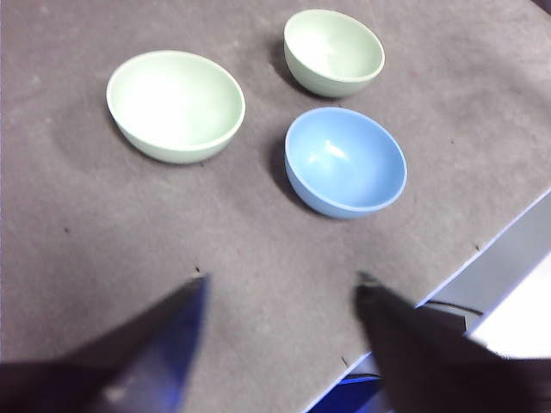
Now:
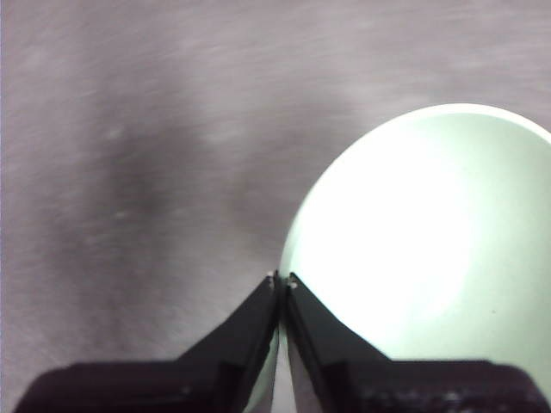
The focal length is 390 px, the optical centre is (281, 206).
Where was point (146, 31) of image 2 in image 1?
[50, 27]
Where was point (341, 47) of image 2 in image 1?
[185, 22]
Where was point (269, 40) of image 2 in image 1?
[134, 22]
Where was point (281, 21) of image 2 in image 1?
[141, 13]
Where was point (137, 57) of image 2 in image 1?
[46, 40]
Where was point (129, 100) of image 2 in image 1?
[44, 63]
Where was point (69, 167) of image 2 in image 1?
[9, 101]
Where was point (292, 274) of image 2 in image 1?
moved
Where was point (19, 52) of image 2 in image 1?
out of view
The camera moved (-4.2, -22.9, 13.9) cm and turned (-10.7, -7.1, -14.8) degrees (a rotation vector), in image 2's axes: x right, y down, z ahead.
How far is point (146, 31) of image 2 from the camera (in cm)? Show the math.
In image 1: (50, 27)
Lens distortion: small
With the camera's turn undone = (50, 27) rotated by (10.7, 7.1, 14.8) degrees = (152, -109)
Parallax in y = -109 - 31 = -140 px
Pixels from centre = -109 - 206 = -315 px
Depth = (focal length * move down - pixels from centre * move ahead) / parallax = (390 * (-22.9) - (-315) * 13.9) / (-140) = (-8931 - (-4378.5)) / (-140) = -4552.5 / (-140) = 32.5 cm
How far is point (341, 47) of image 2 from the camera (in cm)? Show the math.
In image 1: (185, 22)
Lens distortion: small
With the camera's turn undone = (185, 22) rotated by (10.7, 7.1, 14.8) degrees = (291, -87)
Parallax in y = -87 - 47 = -134 px
Pixels from centre = -87 - 206 = -293 px
Depth = (focal length * move down - pixels from centre * move ahead) / parallax = (390 * (-22.9) - (-293) * 13.9) / (-134) = (-8931 - (-4072.7)) / (-134) = -4858.3 / (-134) = 36.3 cm
